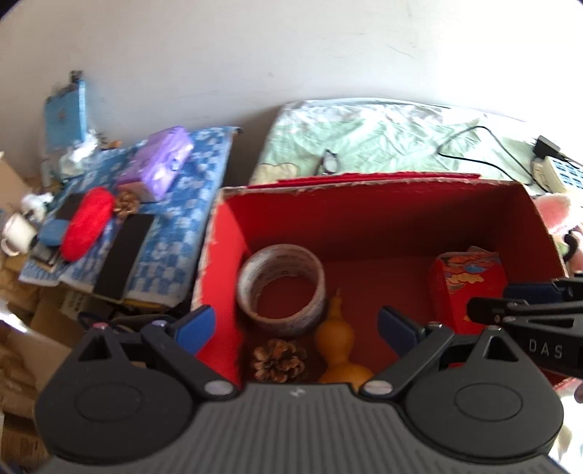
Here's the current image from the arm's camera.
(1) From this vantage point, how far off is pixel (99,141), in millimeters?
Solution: 628 mm
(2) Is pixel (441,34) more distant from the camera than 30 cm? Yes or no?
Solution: Yes
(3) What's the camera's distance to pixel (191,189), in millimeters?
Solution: 452 mm
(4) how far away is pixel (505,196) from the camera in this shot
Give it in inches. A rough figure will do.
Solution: 8 in
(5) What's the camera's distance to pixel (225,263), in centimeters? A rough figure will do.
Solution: 23 cm
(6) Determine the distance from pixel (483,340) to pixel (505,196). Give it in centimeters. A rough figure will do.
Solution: 22 cm
